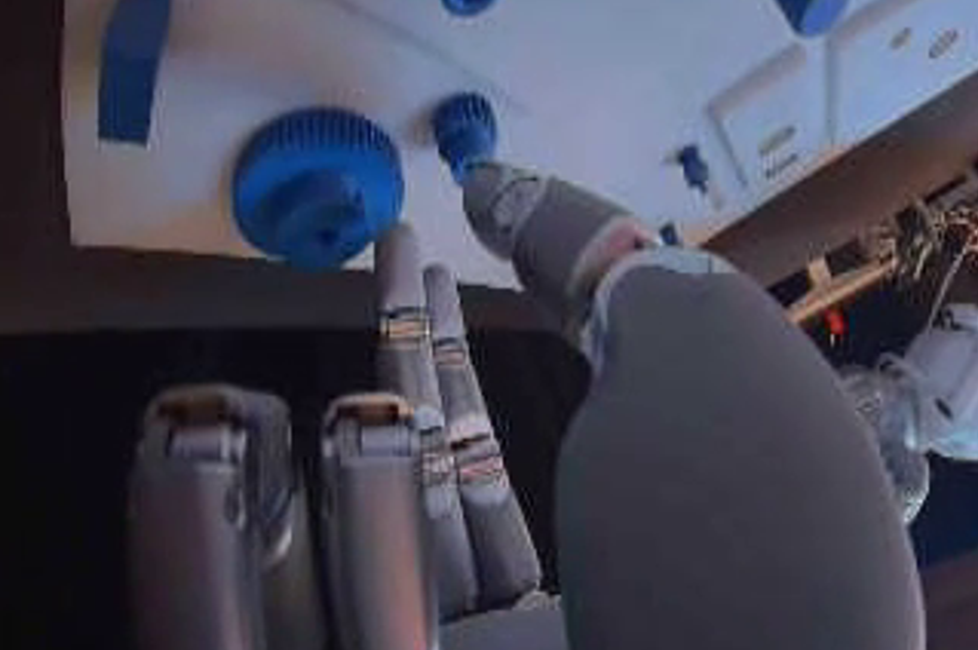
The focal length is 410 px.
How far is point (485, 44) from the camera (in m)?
0.11
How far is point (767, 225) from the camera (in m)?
0.37
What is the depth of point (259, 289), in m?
0.19
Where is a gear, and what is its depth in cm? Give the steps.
Pixel: (314, 185)
Edge pixels: (317, 108), (317, 268)
Apparent span = 268 − 108 = 160 px
Actual span ≈ 4.7 cm
Depth = focal length × actual span ÷ apparent span = 410 × 4.7 ÷ 160 = 12.0 cm
